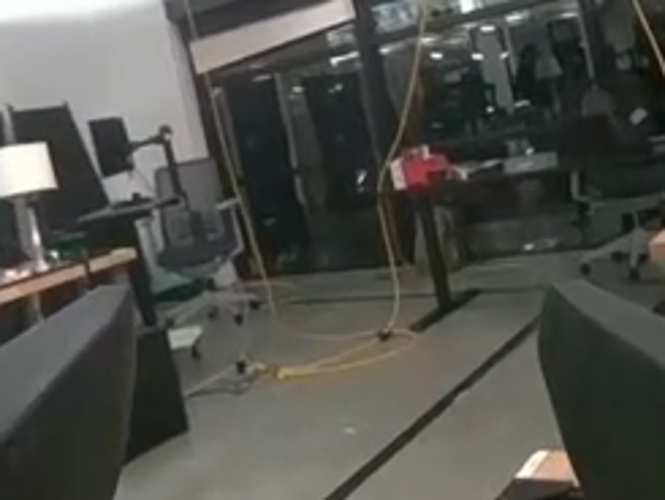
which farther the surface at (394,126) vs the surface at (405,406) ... surface at (394,126)
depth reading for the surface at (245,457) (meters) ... 3.72
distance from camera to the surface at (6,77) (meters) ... 4.94
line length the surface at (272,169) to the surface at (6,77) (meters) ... 1.71
